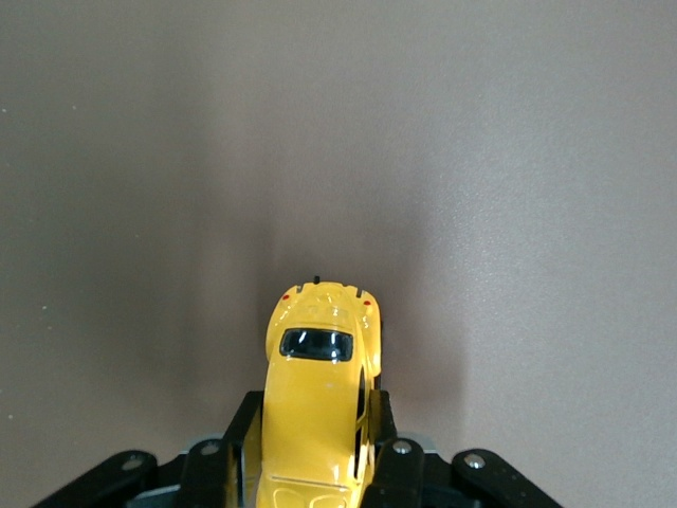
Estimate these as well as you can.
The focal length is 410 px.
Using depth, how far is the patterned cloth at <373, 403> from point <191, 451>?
Can't see any patterned cloth.
Find the car. Give the pixel, then the depth in millimetres.
<317, 402>, 139 mm
